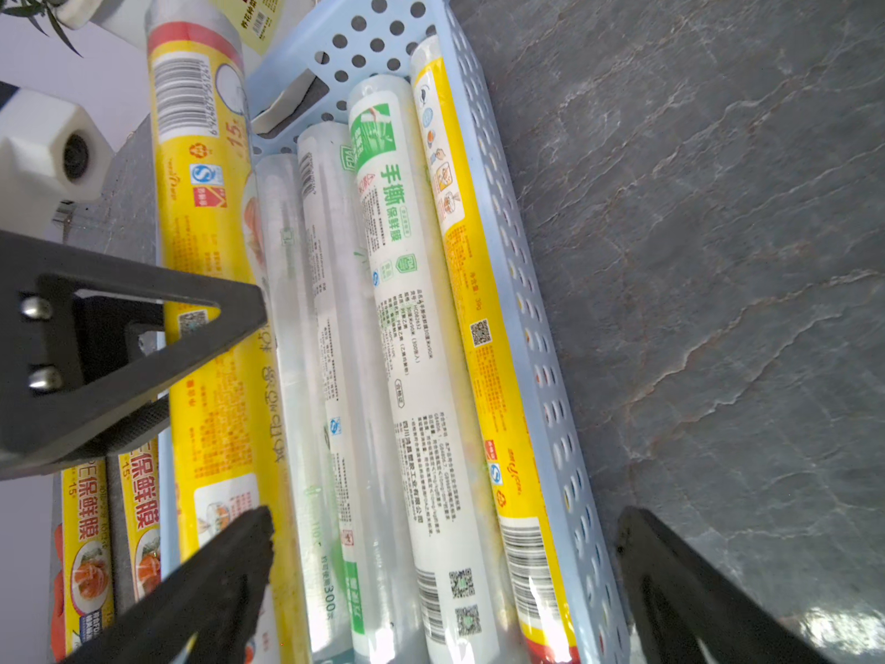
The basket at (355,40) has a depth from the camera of 0.212 m.
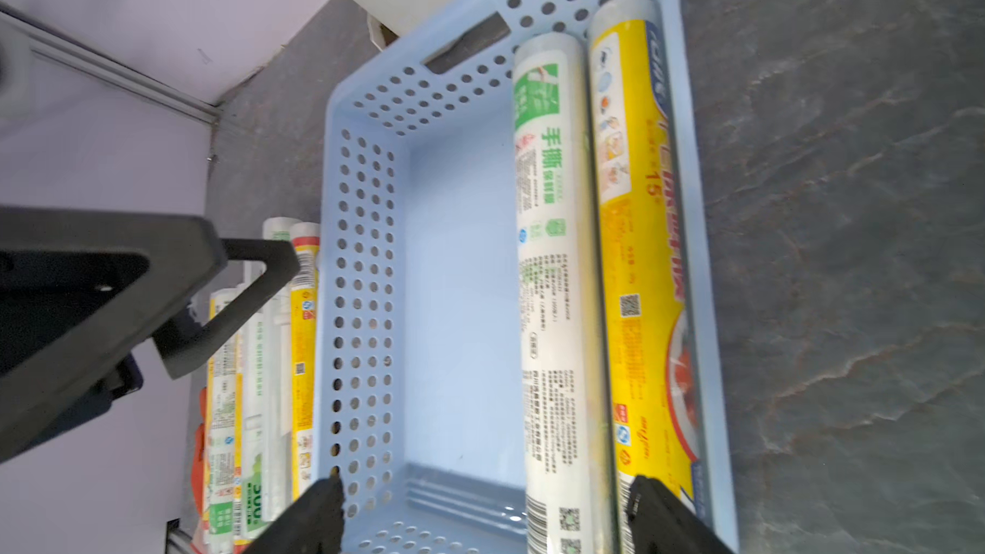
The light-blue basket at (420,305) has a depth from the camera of 0.325 m.
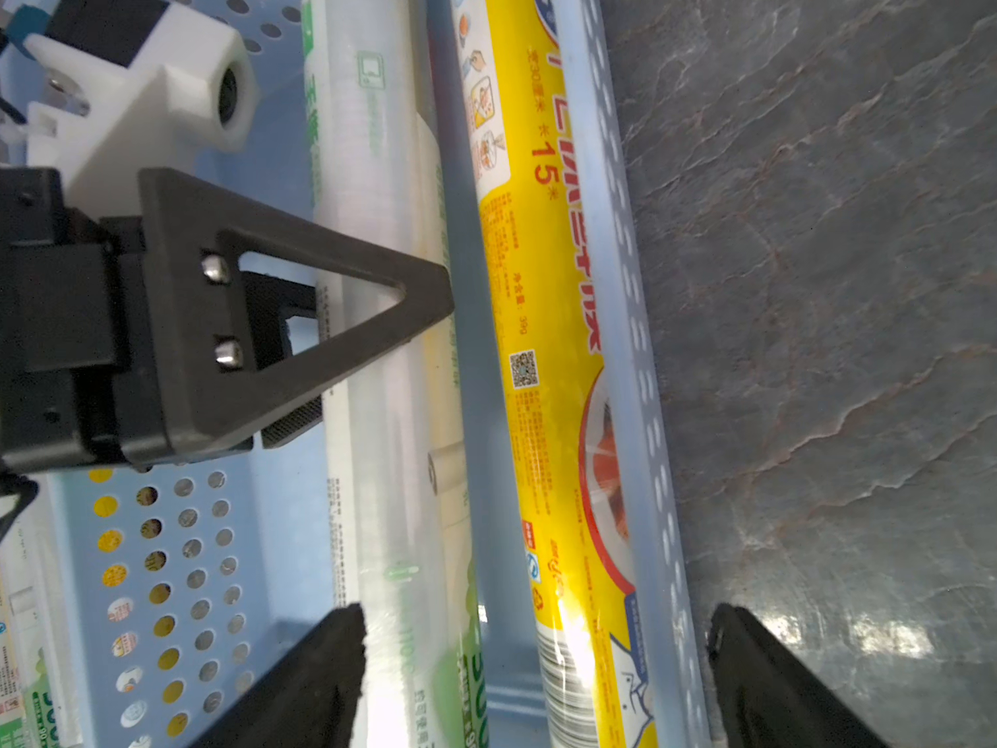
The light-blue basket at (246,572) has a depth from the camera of 0.247 m.
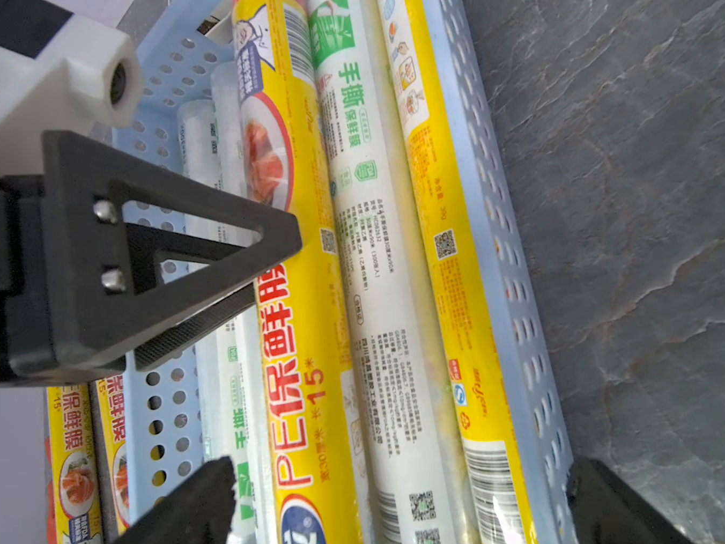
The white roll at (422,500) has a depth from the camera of 0.155 m.
